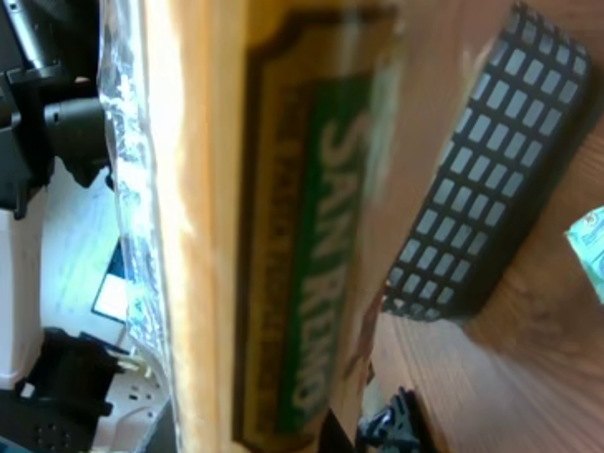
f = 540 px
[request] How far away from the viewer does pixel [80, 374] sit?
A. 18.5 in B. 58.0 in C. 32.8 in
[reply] A
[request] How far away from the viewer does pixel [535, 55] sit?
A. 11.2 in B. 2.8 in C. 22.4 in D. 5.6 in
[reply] C
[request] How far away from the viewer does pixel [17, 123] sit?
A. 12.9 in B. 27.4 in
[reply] A
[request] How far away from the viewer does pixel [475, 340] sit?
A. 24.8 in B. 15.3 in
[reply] A
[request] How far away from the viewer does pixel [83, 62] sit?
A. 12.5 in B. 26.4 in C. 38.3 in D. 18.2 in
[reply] A
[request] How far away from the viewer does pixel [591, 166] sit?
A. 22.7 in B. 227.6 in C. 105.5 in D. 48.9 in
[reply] A
